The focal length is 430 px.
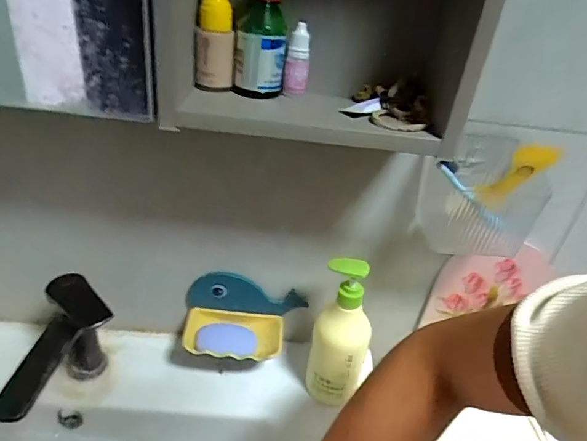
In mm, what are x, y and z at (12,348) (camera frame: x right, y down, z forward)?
(-376, 172, 572)

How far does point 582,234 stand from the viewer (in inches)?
21.93

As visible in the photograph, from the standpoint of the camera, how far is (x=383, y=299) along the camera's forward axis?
62.1 cm

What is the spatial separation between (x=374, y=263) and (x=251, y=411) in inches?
9.98

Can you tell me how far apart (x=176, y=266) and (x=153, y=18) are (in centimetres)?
36.8

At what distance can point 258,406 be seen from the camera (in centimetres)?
56.7

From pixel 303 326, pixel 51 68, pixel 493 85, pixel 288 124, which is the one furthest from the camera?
pixel 51 68

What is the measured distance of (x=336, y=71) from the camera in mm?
532

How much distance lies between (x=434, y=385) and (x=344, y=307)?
0.597ft

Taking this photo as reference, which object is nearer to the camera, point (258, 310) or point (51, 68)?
point (258, 310)

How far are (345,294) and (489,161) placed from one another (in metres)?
0.227

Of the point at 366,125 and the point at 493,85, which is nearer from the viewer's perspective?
the point at 366,125

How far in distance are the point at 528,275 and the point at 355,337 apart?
261 mm

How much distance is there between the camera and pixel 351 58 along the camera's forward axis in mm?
489

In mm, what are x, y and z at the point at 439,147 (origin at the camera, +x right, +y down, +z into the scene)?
(125, -62, 366)

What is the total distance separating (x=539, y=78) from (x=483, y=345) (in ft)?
0.958

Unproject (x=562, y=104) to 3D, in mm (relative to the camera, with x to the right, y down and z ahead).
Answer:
(300, -129, 477)

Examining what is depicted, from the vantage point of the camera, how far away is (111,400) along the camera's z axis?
0.547 meters

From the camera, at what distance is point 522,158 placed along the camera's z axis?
341 mm

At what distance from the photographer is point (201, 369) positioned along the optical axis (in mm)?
600

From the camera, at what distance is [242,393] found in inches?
22.72

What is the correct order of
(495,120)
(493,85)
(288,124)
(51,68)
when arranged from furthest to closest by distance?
(51,68)
(495,120)
(493,85)
(288,124)

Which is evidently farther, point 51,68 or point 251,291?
point 51,68
